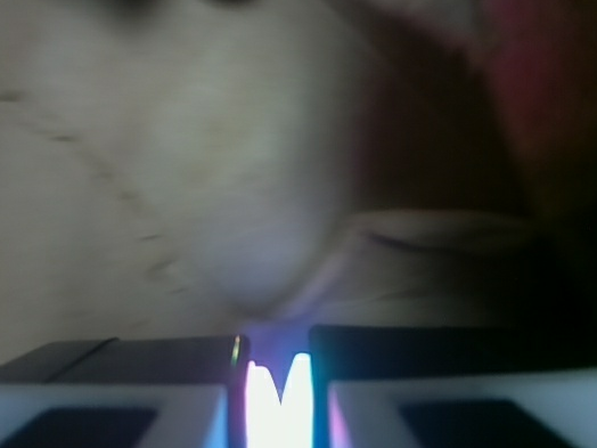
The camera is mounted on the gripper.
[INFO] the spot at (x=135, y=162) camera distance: 82 mm
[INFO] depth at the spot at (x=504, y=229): 88 mm
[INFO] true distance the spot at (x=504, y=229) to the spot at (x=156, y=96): 84 mm
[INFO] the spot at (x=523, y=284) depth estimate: 86 mm
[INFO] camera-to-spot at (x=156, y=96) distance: 82 mm
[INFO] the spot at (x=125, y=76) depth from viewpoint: 81 mm
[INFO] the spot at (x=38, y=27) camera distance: 78 mm
